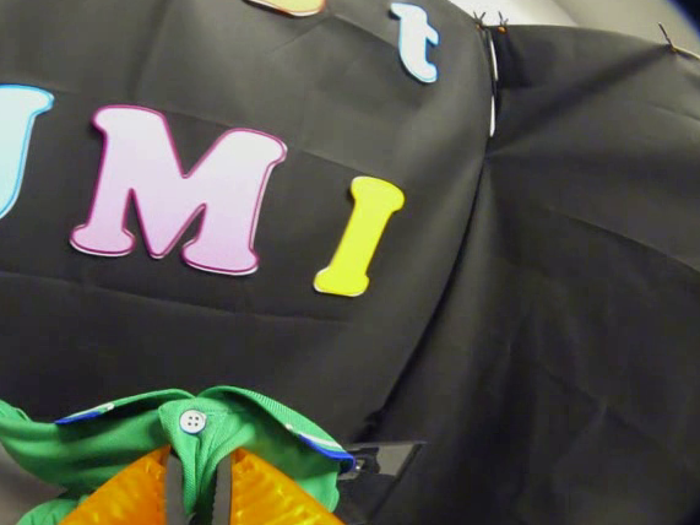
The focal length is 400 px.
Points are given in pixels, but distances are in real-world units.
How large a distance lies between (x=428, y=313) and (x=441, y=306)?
46 mm

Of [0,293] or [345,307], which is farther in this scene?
[345,307]

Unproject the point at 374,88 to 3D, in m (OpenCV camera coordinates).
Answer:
(0.090, -0.463, 0.880)

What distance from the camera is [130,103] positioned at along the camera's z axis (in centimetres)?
59.9

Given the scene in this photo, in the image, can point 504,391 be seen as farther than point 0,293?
Yes

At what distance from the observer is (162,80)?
62.0cm

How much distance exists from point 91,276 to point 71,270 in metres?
0.04

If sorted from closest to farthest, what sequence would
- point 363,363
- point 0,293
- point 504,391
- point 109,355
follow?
point 0,293, point 109,355, point 504,391, point 363,363

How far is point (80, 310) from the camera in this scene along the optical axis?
638 millimetres

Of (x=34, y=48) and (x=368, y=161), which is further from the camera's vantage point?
(x=368, y=161)

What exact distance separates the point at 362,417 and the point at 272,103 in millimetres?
991

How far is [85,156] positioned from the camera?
578 millimetres

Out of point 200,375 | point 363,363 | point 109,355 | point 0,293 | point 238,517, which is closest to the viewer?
point 238,517

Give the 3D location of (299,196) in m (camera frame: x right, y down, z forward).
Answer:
(-0.100, -0.158, 0.834)

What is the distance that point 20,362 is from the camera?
57.9 cm

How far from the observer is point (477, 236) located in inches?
43.63

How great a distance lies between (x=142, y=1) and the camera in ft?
1.79

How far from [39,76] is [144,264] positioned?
18.53 inches

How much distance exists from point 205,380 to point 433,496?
0.76 metres

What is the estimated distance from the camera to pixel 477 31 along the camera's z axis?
1067 mm

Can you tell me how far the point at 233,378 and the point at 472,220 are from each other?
0.81 m

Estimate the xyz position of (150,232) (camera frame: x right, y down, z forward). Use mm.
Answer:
(-369, -69, 684)

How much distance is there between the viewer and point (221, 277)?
2.580 feet
